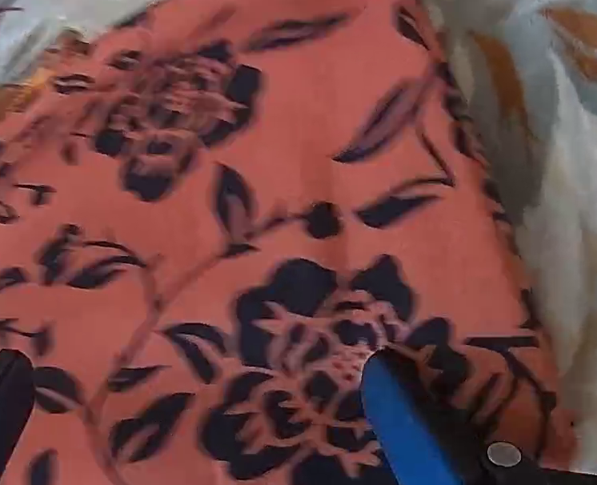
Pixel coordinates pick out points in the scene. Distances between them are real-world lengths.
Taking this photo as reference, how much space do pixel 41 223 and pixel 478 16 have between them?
0.192m

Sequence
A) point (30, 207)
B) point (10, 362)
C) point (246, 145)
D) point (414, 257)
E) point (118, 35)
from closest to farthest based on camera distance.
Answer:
point (10, 362) → point (414, 257) → point (246, 145) → point (30, 207) → point (118, 35)

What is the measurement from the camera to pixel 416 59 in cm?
13.2

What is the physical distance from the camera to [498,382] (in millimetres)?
100

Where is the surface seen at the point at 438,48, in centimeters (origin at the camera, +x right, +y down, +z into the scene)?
(4.3, -5.6, 13.5)

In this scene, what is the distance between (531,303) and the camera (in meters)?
0.104

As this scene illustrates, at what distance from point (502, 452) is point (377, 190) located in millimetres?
72

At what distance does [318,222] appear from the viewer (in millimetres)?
133

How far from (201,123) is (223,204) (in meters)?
0.037

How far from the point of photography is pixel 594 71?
0.134 m

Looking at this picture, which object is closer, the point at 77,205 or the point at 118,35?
the point at 77,205

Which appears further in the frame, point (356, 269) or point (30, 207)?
point (30, 207)

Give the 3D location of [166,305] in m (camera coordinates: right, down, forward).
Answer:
(-0.039, 0.019, 0.143)

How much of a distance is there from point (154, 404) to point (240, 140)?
3.39 inches

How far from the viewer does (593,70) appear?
134mm

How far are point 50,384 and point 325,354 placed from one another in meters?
0.095

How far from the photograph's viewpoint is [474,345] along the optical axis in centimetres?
10.5

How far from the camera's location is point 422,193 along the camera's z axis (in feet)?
0.397

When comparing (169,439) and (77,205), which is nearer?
(169,439)

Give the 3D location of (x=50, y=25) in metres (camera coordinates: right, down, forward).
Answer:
(-0.191, -0.174, 0.328)

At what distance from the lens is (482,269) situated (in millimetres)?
109

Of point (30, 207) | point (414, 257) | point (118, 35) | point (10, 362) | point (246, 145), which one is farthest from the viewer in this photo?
point (118, 35)

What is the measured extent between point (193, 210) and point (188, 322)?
37mm
